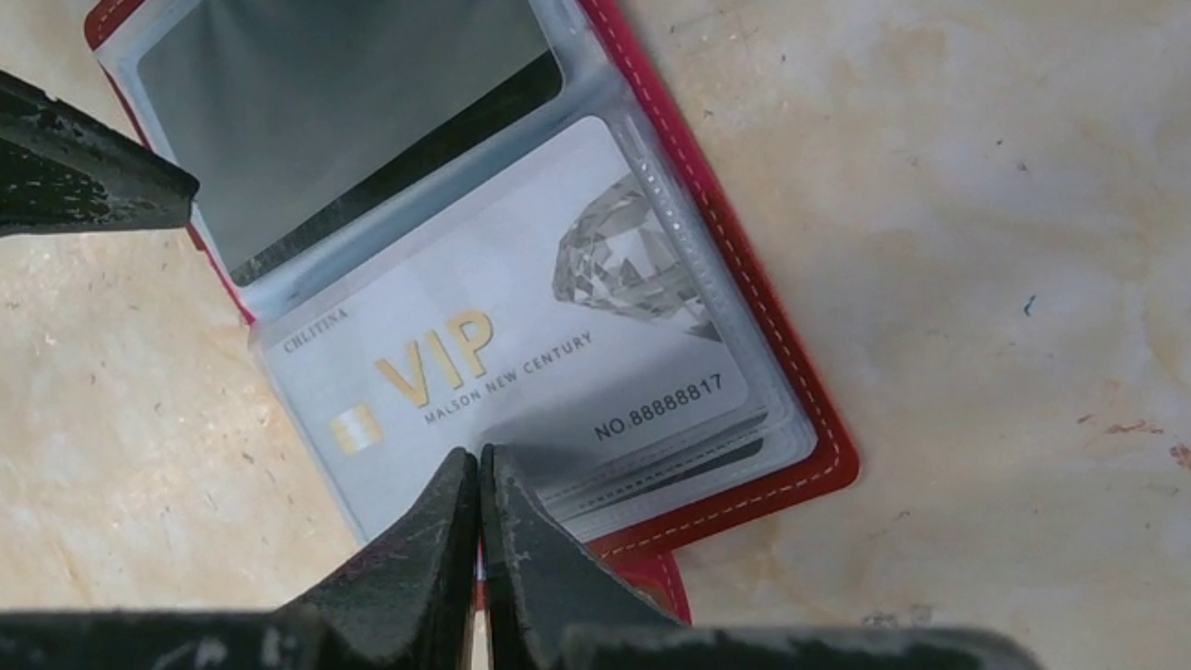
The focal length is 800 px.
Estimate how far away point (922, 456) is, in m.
0.139
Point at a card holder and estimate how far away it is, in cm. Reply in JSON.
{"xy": [742, 465], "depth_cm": 13.5}
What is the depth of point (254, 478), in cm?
19.9
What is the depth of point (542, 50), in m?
0.134
